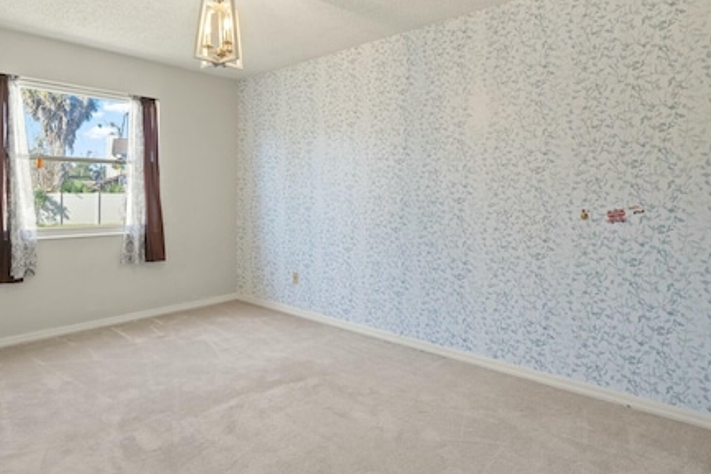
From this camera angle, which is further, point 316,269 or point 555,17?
point 316,269

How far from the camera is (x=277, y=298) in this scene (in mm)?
4960

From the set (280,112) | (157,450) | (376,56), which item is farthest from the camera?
(280,112)

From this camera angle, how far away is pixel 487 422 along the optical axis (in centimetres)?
271

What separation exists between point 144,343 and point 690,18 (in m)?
4.11

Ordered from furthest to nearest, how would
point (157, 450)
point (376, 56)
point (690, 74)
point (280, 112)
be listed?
point (280, 112), point (376, 56), point (690, 74), point (157, 450)

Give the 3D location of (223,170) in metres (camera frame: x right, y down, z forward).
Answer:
(-1.45, -0.73, 5.10)

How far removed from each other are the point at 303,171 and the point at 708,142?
9.85 ft

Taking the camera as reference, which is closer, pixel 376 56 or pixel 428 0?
pixel 428 0

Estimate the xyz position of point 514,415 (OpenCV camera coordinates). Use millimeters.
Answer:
(834, 947, 2803)

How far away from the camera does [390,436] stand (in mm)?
2498

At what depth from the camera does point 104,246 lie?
4.17m

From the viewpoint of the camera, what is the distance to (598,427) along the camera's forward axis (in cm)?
272

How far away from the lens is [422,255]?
3.82 meters

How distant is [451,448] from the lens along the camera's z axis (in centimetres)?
243

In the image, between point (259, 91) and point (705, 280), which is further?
point (259, 91)

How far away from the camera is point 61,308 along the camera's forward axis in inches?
154

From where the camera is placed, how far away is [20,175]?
11.6ft

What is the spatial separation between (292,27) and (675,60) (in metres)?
2.42

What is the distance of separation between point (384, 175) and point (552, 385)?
188cm

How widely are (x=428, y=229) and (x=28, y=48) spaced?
3477mm

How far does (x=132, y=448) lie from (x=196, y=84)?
143 inches

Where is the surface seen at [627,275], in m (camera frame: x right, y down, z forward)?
(1.52, 0.20, 2.95)
